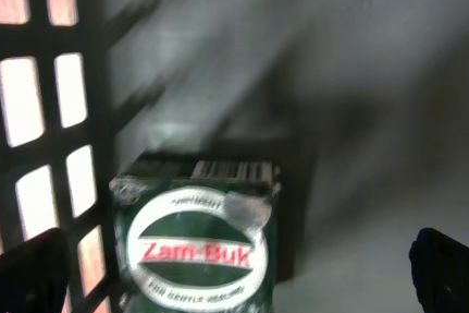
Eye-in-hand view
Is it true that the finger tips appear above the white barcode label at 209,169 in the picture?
nope
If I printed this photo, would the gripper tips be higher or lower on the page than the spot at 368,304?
higher
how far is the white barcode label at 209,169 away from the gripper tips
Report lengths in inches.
roughly 2.0 in
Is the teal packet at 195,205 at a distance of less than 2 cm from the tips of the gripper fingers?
nope
